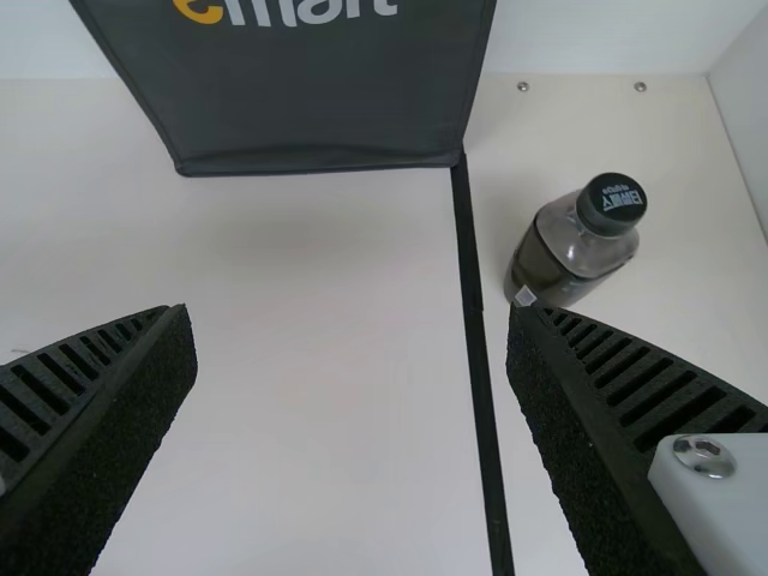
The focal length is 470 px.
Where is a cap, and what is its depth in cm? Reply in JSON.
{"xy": [612, 204], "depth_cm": 29.5}
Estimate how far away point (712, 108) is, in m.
0.545
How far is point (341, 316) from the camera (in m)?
0.437
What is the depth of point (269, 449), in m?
0.392
